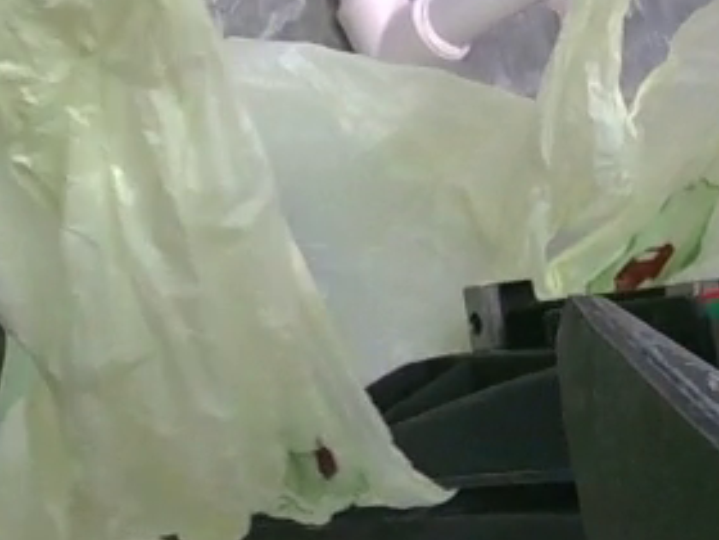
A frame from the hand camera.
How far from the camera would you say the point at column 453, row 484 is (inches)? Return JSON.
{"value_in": 9.2}
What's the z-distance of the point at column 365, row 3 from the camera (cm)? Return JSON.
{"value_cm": 49.0}
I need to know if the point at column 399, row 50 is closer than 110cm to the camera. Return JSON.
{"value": true}
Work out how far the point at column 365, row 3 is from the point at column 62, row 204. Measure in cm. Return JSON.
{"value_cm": 34.7}
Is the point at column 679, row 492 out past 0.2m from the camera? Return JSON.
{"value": false}
